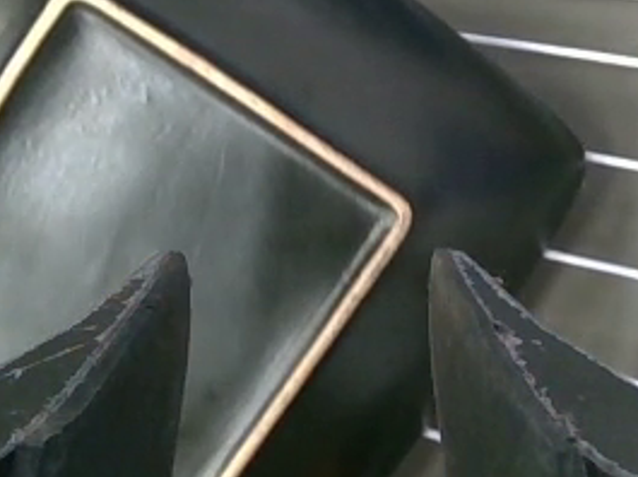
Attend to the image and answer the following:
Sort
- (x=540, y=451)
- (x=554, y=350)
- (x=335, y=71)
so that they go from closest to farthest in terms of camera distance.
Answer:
(x=540, y=451), (x=554, y=350), (x=335, y=71)

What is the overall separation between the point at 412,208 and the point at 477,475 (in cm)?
12.2

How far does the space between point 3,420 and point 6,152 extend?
0.528ft

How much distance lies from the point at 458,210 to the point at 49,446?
0.162 m

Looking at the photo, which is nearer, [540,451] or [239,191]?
[540,451]

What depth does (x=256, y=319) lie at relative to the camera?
22.5 cm

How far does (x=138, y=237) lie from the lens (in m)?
0.229

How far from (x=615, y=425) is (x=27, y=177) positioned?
0.592 ft

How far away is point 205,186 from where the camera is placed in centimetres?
22.5

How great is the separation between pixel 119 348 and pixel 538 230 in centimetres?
16.0

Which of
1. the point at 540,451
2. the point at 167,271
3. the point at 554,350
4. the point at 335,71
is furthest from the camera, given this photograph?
the point at 335,71

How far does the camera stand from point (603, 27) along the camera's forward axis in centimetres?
29.1

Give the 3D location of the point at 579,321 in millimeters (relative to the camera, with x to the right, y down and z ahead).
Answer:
(79, 25, 288)

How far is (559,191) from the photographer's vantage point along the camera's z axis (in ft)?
0.797

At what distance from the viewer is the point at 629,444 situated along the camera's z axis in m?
0.079

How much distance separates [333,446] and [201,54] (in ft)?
0.330

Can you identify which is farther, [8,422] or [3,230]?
[3,230]

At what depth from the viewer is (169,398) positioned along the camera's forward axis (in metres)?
0.128

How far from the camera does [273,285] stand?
0.735 ft

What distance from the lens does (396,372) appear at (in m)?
0.235

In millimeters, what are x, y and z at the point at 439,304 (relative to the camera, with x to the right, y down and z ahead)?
(17, 9, 137)

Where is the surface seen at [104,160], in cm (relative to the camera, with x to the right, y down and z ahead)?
(-5.2, -1.9, 22.9)

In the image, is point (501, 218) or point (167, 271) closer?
point (167, 271)
